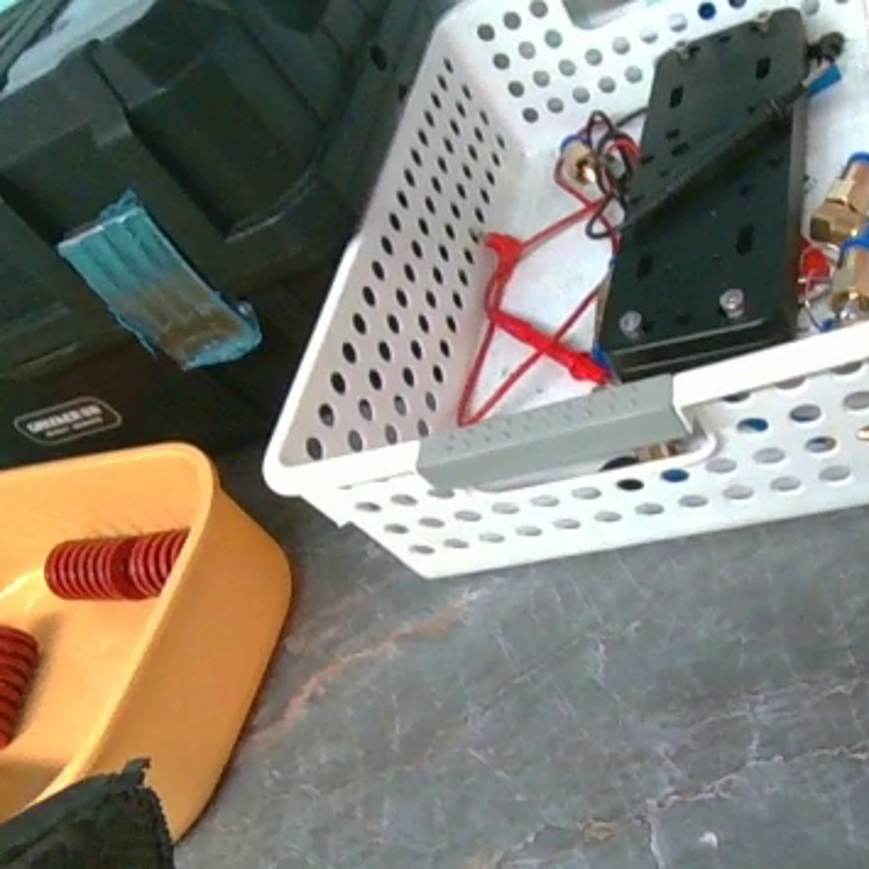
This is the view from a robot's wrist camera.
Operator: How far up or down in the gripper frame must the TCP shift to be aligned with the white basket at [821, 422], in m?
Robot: down by 0.027m
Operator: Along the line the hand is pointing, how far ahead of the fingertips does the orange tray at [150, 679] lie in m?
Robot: ~0.179m
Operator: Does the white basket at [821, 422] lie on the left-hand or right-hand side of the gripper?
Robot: right
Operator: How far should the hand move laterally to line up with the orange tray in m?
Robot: left by 0.143m
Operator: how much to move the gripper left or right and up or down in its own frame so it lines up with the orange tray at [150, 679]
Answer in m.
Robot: left by 0.143m and down by 0.127m
